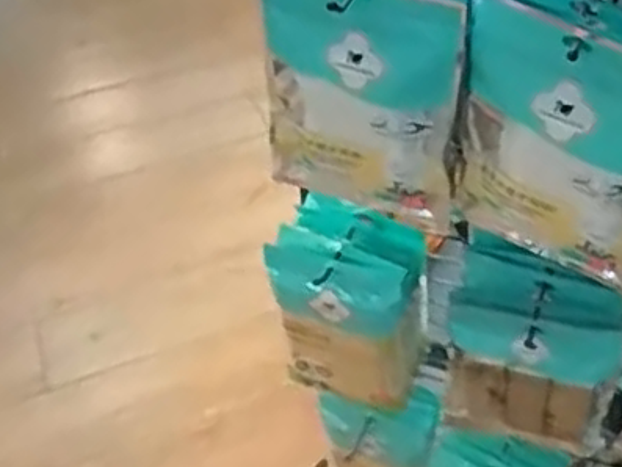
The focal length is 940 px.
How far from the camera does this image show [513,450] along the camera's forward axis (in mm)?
838

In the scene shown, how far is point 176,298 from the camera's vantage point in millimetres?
1720

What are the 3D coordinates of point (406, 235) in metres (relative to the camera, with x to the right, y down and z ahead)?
(0.077, 0.001, 0.762)

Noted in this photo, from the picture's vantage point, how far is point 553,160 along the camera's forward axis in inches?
20.90

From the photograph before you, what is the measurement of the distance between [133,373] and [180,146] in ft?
2.107

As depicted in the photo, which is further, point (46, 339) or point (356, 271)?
point (46, 339)

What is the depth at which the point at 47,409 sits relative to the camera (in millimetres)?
1608

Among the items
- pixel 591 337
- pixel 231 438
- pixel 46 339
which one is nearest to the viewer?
pixel 591 337

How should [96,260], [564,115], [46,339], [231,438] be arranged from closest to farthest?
[564,115]
[231,438]
[46,339]
[96,260]

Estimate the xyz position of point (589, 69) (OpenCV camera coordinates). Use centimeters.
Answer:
(15.0, -8.7, 49.1)

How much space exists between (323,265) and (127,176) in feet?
4.785

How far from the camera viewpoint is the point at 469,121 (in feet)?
1.874

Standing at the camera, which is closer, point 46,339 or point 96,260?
point 46,339

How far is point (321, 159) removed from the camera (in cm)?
62.0

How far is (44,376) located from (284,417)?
430 mm

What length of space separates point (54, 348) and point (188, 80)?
0.759 metres

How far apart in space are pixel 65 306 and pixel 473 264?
3.902 feet

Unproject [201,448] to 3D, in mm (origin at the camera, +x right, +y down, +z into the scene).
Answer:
(-164, 325, 1516)

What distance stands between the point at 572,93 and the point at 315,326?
324 mm

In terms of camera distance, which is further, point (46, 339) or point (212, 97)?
point (212, 97)

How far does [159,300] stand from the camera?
173.3 cm

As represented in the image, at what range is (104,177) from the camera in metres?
2.116

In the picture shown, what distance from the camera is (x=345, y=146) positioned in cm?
60.9
